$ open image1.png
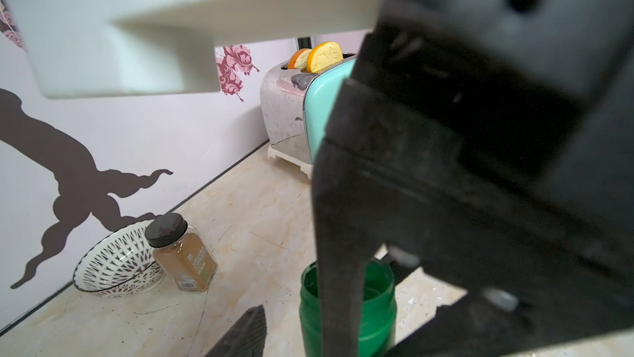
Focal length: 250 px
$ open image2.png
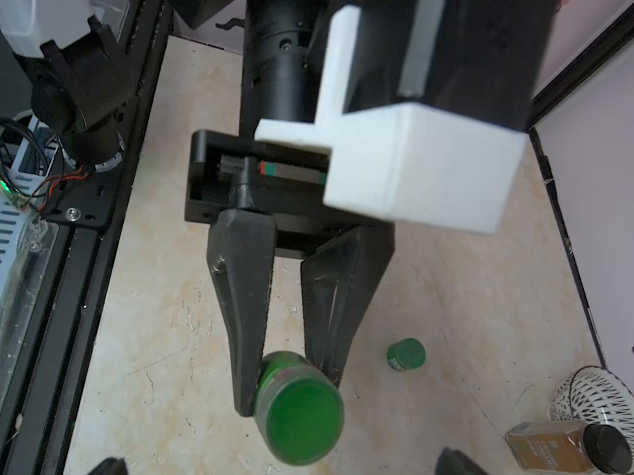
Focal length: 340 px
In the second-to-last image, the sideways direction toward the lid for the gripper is left.
